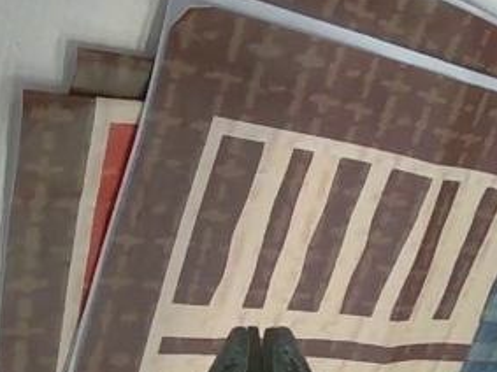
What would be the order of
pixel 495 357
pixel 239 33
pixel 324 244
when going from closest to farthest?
1. pixel 239 33
2. pixel 324 244
3. pixel 495 357

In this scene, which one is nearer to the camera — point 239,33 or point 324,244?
point 239,33

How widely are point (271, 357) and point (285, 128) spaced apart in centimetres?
11.5

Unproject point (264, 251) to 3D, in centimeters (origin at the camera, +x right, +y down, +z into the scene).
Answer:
(0.5, 2.1, 24.1)

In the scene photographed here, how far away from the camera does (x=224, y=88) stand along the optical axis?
21.3 cm

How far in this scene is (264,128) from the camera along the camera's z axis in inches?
8.81

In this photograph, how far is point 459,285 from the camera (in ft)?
0.943

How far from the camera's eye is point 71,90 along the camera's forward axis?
198mm

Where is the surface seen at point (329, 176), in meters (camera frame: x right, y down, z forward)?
(0.026, -0.003, 0.242)

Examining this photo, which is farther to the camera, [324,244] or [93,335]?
[324,244]

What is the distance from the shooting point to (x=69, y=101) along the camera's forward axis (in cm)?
19.7

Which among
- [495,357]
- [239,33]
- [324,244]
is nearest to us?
[239,33]

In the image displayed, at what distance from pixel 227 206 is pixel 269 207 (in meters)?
0.015

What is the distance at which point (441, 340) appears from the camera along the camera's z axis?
0.965ft

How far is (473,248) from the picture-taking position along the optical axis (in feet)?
0.930

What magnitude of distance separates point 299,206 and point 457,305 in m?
0.092

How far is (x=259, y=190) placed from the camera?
0.232 metres

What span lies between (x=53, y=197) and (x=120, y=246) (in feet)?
0.081

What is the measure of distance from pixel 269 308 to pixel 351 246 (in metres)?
0.035

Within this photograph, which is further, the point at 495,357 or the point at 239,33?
the point at 495,357

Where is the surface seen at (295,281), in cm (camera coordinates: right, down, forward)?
(1.6, 3.2, 25.1)

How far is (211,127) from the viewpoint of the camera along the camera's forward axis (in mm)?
215

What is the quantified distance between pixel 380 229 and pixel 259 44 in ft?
0.264
